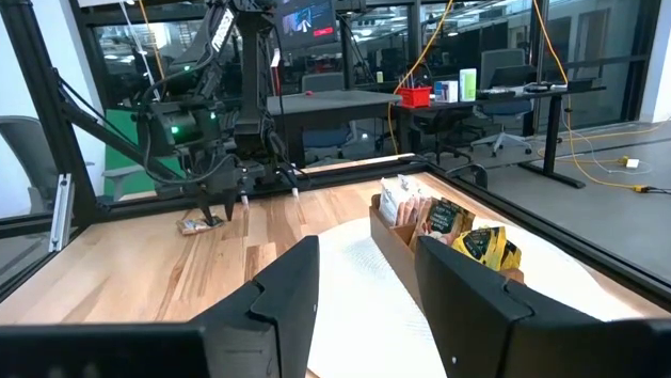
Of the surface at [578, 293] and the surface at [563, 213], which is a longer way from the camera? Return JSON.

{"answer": "surface at [563, 213]"}

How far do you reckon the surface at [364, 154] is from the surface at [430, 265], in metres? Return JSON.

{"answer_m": 3.47}

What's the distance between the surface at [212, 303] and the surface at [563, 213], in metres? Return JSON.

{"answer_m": 2.44}

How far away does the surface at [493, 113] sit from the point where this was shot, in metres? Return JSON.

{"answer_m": 3.14}

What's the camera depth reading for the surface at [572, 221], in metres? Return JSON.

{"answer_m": 2.10}

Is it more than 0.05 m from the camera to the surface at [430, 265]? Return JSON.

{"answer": true}

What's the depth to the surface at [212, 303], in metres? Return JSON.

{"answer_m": 0.41}

